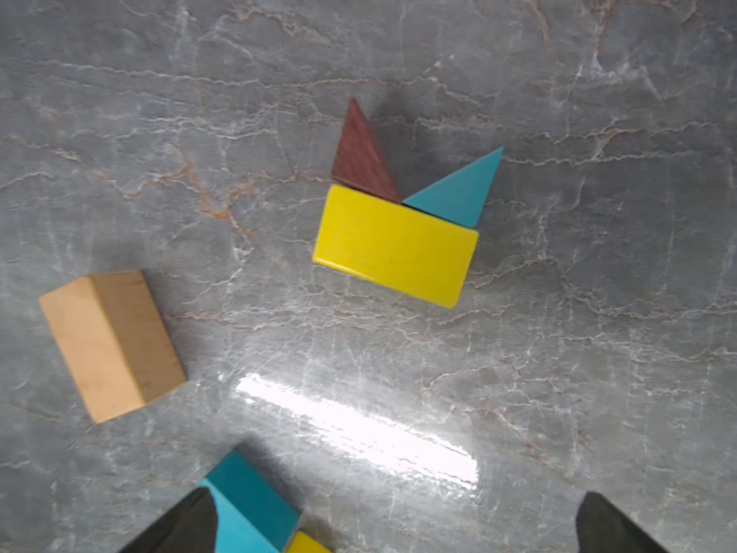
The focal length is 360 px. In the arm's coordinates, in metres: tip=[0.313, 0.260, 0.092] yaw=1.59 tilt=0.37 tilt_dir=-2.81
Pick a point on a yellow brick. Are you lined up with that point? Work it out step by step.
Yellow brick: at (380, 242)
Spot straight below the gripper: (413, 399)
Error right in the picture ≈ -0.011 m
Error up in the picture ≈ 0.069 m
Picture right, in the arm's axes = (cos(yaw), sin(yaw)) = (cos(1.59), sin(1.59)) = (-0.019, 1.000)
Picture up, in the arm's axes = (-sin(yaw), cos(yaw)) = (-1.000, -0.019)
Move = error right · picture right + error up · picture up = -0.011 · (-0.019, 1.000) + 0.069 · (-1.000, -0.019) = (-0.069, -0.012) m
Target = tip + move = (0.313, 0.260) + (-0.069, -0.012) = (0.244, 0.248) m
Length of the move = √((-0.069)² + (-0.012)²) = 0.070 m
Lined up (within 0.02 m)? 0.070 ≥ 0.02, so no
